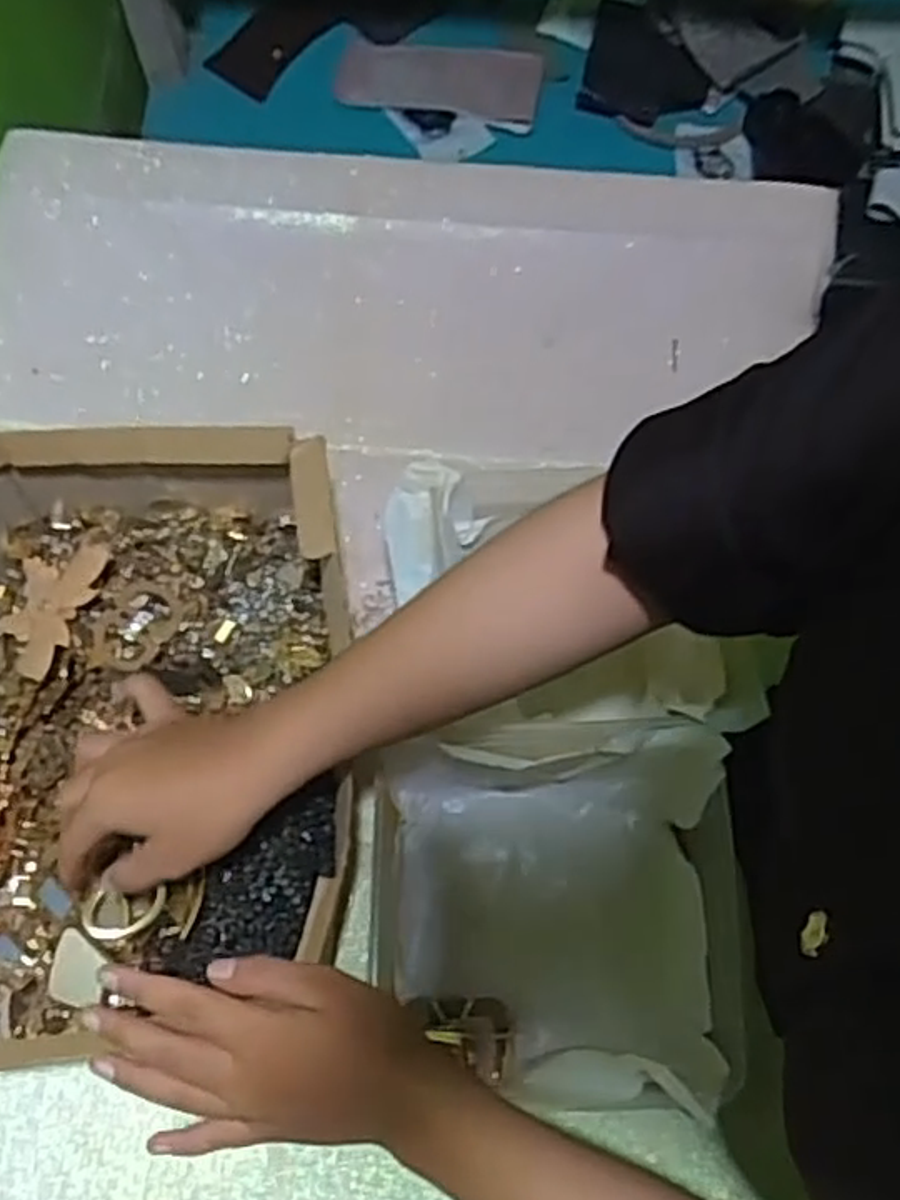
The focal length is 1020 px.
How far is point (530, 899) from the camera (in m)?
0.52
